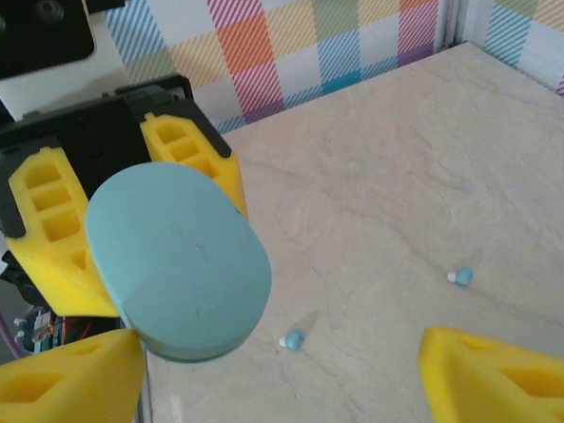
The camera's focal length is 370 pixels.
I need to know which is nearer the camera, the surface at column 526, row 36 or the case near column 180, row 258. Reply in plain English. That would be the case near column 180, row 258.
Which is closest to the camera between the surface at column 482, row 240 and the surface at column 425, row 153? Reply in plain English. I'd say the surface at column 482, row 240.
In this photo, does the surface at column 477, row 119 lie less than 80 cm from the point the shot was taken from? yes
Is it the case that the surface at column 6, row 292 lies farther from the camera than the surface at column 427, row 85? no
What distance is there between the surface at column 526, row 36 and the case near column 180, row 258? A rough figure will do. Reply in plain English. Estimated: 75 cm.
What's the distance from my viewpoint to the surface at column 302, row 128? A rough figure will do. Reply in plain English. Close to 66 cm.
